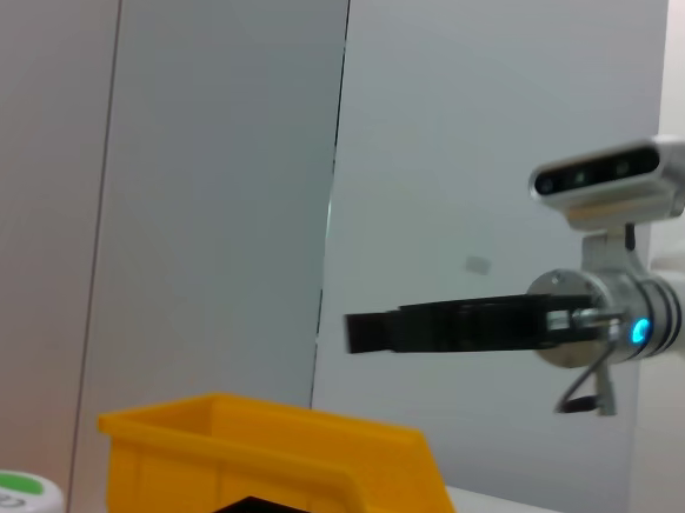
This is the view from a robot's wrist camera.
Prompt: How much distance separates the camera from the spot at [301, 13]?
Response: roughly 85.6 cm

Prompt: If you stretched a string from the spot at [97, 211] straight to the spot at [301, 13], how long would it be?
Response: roughly 40.4 cm

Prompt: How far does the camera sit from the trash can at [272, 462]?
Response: roughly 42.5 cm

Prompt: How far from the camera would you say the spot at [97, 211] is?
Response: roughly 57.9 cm

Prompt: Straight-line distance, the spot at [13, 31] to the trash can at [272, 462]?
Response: roughly 34.3 cm

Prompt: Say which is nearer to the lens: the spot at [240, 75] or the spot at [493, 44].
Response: the spot at [240, 75]

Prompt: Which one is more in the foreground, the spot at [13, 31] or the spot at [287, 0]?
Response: the spot at [13, 31]

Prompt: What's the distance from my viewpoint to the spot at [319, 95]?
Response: roughly 91.0 cm

